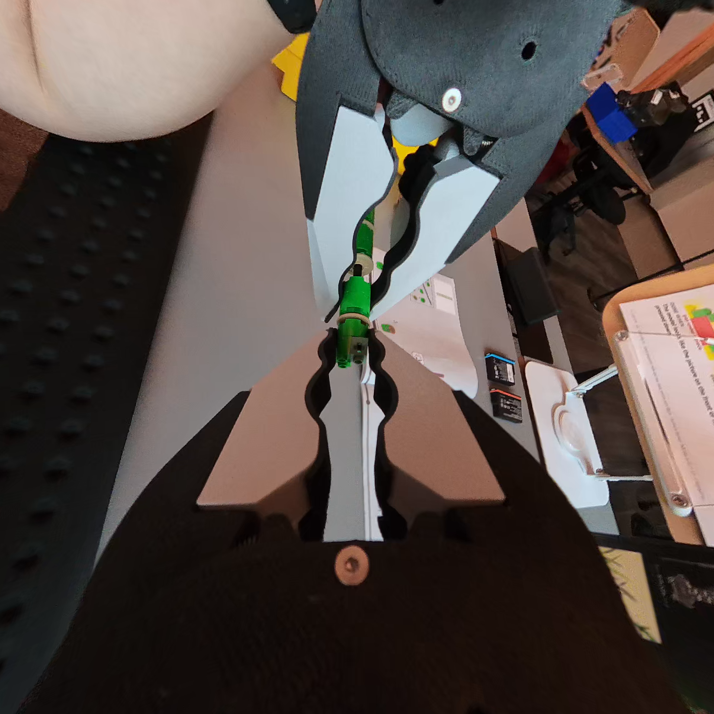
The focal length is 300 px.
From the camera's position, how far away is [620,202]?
251.3cm

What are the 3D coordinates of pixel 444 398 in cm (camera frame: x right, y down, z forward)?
(2.7, 1.3, 9.2)

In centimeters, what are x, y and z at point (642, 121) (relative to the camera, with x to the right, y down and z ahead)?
(155.4, -128.1, 162.9)

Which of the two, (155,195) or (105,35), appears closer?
(105,35)

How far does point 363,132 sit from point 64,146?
273 mm

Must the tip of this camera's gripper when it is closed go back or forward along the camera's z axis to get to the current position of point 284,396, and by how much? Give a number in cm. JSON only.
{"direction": "back", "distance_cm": 6.1}

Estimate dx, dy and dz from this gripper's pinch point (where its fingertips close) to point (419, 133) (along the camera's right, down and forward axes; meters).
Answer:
(0.028, -0.081, -0.027)

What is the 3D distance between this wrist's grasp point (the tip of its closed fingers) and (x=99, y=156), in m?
0.269

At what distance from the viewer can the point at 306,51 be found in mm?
90

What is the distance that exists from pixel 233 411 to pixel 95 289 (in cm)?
20.3

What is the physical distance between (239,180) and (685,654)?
1.917ft

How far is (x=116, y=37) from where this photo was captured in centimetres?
17.4

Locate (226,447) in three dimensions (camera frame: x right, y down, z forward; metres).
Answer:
(-0.033, 0.023, 0.076)

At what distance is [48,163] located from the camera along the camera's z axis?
22.2cm

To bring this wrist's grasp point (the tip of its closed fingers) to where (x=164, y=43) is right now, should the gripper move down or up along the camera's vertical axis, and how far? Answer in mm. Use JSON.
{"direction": "up", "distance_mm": 170}

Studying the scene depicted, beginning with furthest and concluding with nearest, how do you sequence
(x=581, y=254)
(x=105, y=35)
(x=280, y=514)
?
(x=581, y=254) → (x=105, y=35) → (x=280, y=514)

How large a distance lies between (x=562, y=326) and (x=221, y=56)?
2.702 m

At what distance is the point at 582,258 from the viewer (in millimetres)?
3038

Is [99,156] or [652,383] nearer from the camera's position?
[99,156]

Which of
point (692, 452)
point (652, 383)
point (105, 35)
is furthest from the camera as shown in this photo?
point (652, 383)

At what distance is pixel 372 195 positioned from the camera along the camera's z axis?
11.9 centimetres

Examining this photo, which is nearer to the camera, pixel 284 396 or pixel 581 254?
pixel 284 396

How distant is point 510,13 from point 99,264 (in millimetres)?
267

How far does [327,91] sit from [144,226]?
219 millimetres

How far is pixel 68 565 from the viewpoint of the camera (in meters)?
0.166

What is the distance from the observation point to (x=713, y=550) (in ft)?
0.798

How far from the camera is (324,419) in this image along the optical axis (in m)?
0.291
